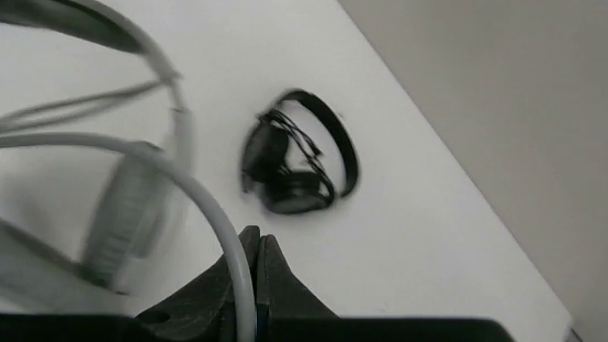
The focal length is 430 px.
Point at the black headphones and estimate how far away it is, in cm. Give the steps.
Pixel: (290, 190)
Edge pixels: (258, 118), (334, 200)
Size in the image = √((334 - 258)² + (200 - 118)²) = 112 px
Actual size ≈ 13.1 cm
Distance from the camera = focal length × actual size / size in the image = 430 × 13.1 / 112 = 50.3 cm
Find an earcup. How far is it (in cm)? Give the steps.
Pixel: (126, 222)
Edge pixels: (99, 284), (152, 167)
Size in the image = √((152 - 99)² + (284 - 167)²) = 128 px
Actual size ≈ 8.1 cm
Distance from the camera = focal length × actual size / size in the image = 430 × 8.1 / 128 = 27.2 cm
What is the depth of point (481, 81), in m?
0.601
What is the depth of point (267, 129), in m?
0.484
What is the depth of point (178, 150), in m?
0.490
